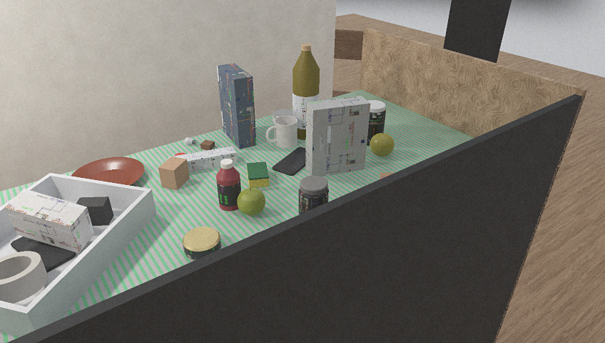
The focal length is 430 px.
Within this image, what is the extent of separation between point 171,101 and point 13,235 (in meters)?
0.742

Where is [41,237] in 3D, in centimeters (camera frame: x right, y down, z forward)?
(-58.5, 14.8, 96.9)

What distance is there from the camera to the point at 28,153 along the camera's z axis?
1.400 metres

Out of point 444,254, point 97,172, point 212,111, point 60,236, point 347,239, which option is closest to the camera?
point 347,239

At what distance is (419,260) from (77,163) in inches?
46.87

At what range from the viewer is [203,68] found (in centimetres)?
163.7

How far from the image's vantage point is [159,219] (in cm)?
109.7

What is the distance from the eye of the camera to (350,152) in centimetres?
126.2

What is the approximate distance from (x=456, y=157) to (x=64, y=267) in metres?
0.874

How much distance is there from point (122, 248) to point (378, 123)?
2.749 feet

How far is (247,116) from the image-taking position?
1.371 meters

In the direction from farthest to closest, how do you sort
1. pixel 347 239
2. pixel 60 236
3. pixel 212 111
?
pixel 212 111, pixel 60 236, pixel 347 239

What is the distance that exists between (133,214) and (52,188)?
296 millimetres

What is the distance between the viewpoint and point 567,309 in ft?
6.155

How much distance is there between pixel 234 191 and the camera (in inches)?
43.30

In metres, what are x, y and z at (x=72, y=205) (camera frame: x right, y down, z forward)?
(-0.506, 0.075, 0.952)

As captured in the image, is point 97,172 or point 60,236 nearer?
point 60,236

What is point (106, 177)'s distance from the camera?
1.256 m

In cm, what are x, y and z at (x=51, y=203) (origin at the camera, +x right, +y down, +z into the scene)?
(-55.1, 7.0, 94.8)

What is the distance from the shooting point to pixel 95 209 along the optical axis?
1041mm

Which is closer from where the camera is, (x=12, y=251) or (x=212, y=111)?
(x=12, y=251)

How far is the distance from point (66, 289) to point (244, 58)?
113.9 centimetres
